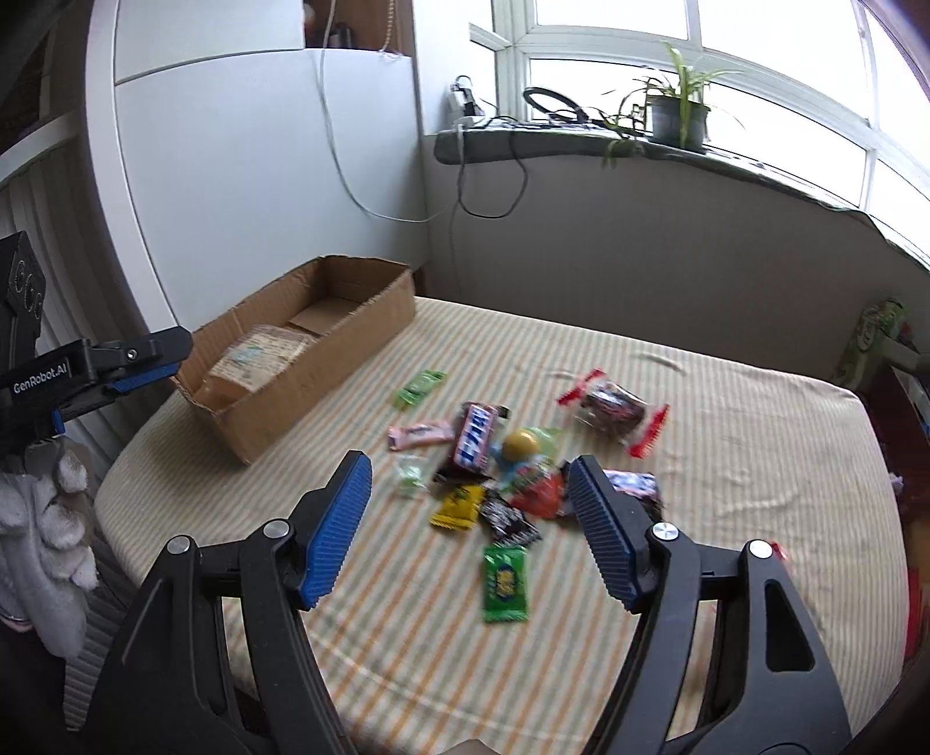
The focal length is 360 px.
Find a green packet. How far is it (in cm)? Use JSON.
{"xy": [419, 385], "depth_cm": 31.9}
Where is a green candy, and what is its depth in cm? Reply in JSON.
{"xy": [505, 584], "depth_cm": 17.9}
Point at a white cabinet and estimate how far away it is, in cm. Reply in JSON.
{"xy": [232, 145], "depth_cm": 32.5}
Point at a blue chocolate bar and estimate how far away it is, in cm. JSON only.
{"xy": [475, 442], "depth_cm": 24.9}
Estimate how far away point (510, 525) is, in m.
0.21
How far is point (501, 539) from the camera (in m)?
0.20
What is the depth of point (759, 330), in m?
0.60
